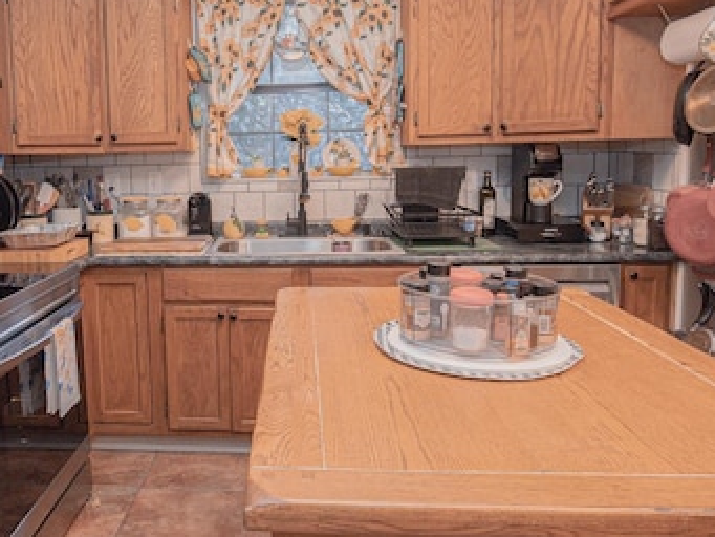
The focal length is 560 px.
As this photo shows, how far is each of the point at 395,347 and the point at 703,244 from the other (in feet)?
5.54

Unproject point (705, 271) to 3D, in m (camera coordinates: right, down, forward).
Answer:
(1.34, -0.01, 2.54)

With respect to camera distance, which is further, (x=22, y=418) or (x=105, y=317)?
(x=105, y=317)

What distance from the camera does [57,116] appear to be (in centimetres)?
246

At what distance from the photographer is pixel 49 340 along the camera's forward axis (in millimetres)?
1752

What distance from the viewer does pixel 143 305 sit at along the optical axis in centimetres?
245

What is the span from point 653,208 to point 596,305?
1261 mm

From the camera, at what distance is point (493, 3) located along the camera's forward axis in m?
2.70

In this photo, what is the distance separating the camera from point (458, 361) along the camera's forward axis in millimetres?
1164

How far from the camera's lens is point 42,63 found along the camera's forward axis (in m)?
2.39

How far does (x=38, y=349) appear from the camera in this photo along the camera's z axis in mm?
1689

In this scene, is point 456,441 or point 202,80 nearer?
point 456,441

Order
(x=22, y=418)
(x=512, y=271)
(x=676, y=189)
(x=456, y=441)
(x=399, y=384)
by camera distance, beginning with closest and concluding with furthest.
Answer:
1. (x=456, y=441)
2. (x=399, y=384)
3. (x=512, y=271)
4. (x=22, y=418)
5. (x=676, y=189)

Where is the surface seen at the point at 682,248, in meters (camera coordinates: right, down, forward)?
(1.22, -0.10, 2.45)

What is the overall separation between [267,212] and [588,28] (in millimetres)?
1766

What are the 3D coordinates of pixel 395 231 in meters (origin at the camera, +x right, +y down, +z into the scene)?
(0.16, -0.20, 2.90)

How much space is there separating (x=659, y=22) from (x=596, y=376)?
6.96ft

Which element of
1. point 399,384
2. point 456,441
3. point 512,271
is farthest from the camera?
point 512,271

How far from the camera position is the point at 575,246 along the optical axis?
275cm

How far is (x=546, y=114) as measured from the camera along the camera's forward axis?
2.76 meters

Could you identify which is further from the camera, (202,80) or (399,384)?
(202,80)

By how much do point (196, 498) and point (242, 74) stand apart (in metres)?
2.07

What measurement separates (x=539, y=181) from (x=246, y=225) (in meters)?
1.50
